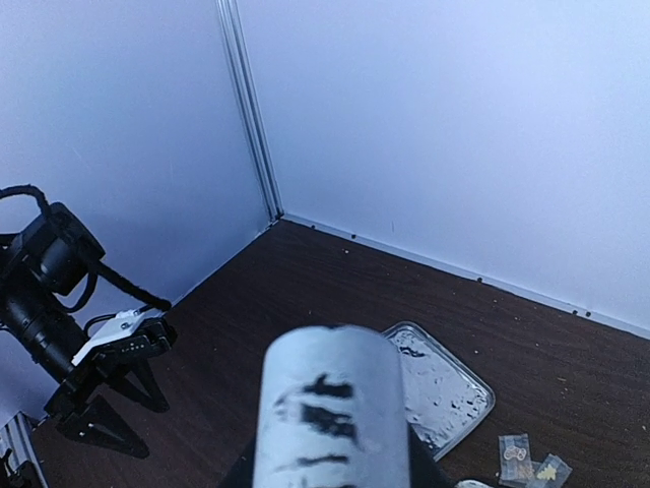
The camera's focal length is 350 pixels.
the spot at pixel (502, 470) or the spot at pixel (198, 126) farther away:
spot at pixel (198, 126)
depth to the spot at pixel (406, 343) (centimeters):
46.8
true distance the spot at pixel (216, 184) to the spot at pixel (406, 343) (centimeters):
48.0
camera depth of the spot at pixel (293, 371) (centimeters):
8.3
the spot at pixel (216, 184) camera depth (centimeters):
68.0
